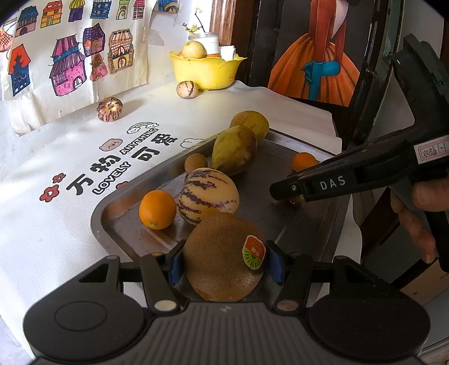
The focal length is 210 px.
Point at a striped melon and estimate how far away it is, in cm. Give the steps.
Position in the image: (208, 193)
Endpoints: (178, 202), (234, 184)
Size in the image = √((234 - 178)² + (202 - 184)²) = 59 px
Physical size ≈ 4.9 cm
Depth = focal length × physical size / size in the image = 210 × 4.9 / 59 = 17.4 cm
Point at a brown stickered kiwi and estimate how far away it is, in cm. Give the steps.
Position in the image: (195, 161)
Endpoints: (184, 166), (205, 158)
Size in the image = √((205 - 184)² + (166 - 158)²) = 22 px
Physical size ≈ 2.6 cm
Depth = focal length × physical size / size in the image = 210 × 2.6 / 22 = 24.8 cm
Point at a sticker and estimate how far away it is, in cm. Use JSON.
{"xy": [253, 251], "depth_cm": 11.9}
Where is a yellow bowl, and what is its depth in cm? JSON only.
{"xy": [211, 72], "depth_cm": 45.6}
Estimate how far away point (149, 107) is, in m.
0.401
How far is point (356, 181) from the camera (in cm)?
10.9
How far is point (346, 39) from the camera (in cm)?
71.8
